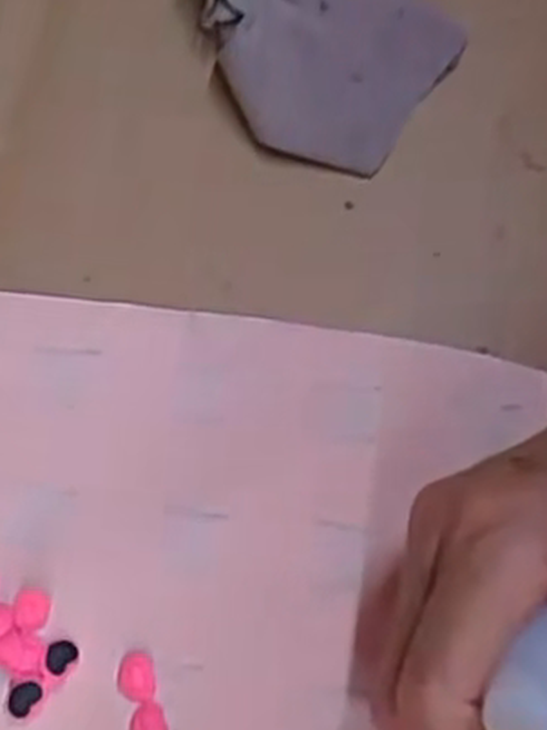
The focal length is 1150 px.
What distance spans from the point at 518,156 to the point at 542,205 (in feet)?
0.062

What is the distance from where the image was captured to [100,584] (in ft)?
1.066

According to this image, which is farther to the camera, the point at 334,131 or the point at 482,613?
the point at 334,131

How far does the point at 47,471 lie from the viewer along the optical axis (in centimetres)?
33.7

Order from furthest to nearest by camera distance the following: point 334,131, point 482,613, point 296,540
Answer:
point 334,131 → point 296,540 → point 482,613

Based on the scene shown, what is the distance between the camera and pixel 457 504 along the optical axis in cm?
28.9

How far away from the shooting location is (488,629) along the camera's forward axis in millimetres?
270

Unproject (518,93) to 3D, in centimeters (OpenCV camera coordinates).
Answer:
(8.6, -9.6, 40.5)

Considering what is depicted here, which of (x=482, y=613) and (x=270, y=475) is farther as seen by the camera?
(x=270, y=475)

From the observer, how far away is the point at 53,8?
0.417 metres

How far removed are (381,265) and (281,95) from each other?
0.217 feet

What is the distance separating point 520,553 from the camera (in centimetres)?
27.2

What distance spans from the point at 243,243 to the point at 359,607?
120 millimetres

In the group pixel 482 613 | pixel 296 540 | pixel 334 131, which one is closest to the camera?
pixel 482 613

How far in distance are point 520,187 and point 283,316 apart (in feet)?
0.314

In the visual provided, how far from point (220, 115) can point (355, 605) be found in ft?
0.548

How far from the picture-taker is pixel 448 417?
1.189 feet

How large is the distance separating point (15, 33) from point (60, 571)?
0.202 meters

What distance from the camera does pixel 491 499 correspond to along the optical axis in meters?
0.279

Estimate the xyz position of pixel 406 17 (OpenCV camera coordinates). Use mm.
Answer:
(46, -120, 394)

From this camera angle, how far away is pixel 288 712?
32.1 cm

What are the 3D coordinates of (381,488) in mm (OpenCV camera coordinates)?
(32, 36, 350)
